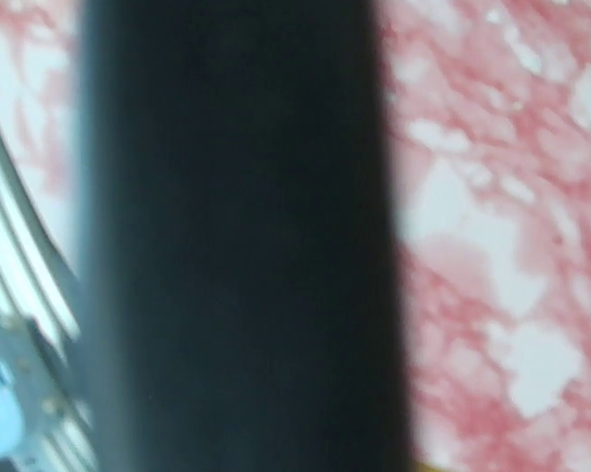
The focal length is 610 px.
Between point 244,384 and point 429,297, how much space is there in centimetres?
26.2

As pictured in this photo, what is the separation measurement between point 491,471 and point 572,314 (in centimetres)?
9.2

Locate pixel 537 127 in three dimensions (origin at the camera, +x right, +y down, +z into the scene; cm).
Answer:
(11.5, -5.0, 26.4)

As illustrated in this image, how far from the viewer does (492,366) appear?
10.91 inches

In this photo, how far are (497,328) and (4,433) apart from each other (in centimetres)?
29.9

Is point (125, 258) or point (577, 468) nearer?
point (125, 258)

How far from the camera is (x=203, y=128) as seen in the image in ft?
0.113

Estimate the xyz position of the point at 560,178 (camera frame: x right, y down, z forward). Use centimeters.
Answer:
(12.5, -2.6, 26.2)

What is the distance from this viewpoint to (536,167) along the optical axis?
266 mm

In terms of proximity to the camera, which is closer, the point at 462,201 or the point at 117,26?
the point at 117,26

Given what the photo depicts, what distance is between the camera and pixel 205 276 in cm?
3.4

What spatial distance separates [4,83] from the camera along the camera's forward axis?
368 mm

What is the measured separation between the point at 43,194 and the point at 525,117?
0.289 meters

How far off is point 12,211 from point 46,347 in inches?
3.68

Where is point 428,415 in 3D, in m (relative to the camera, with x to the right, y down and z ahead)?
(0.066, 0.092, 0.288)

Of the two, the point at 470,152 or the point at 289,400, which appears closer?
the point at 289,400

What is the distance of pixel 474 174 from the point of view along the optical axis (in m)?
0.275

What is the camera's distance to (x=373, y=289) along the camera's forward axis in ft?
0.118

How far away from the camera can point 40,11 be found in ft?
1.169

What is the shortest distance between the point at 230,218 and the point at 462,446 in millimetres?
286

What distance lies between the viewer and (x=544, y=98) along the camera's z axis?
10.33 inches
